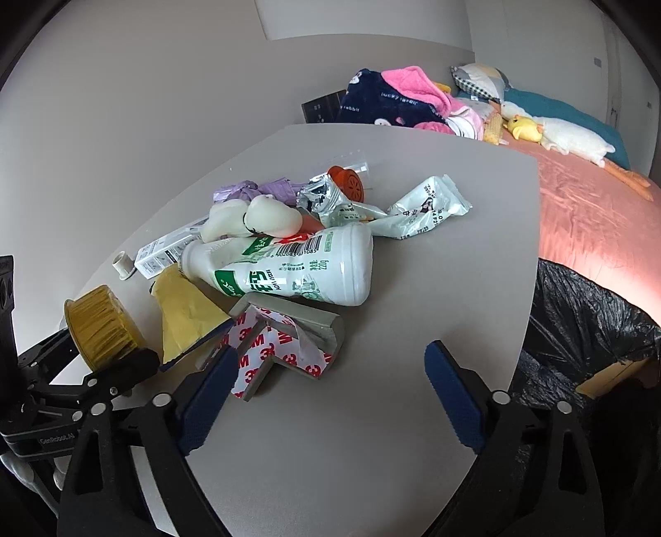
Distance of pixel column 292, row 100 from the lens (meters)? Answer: 0.469m
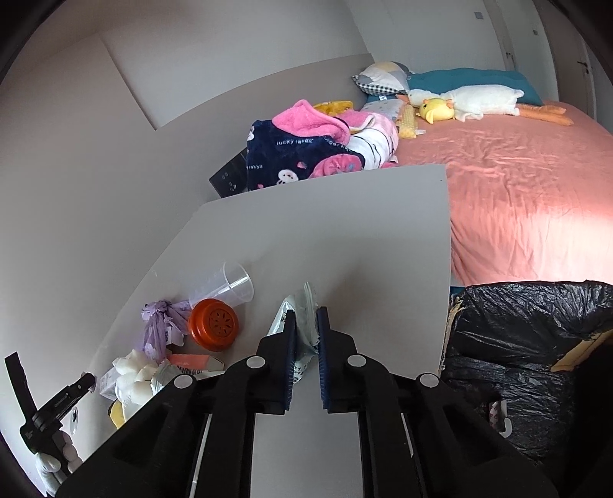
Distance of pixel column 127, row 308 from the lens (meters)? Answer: 0.342m
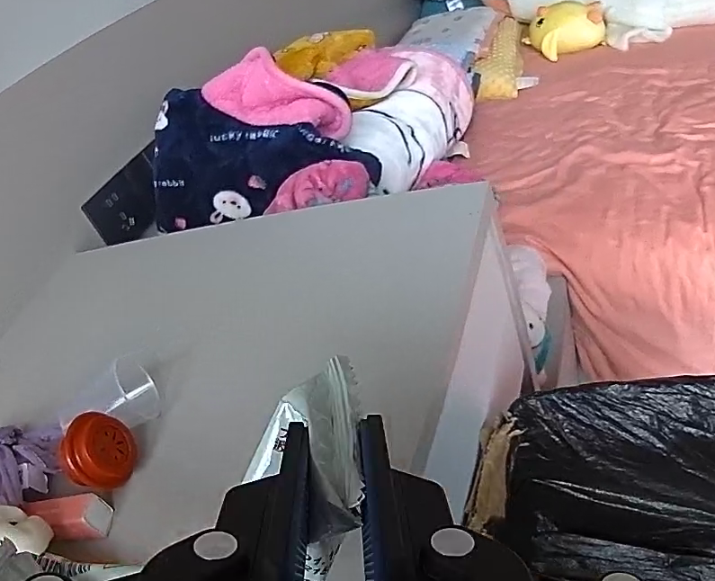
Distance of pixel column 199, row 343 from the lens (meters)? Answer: 0.361m
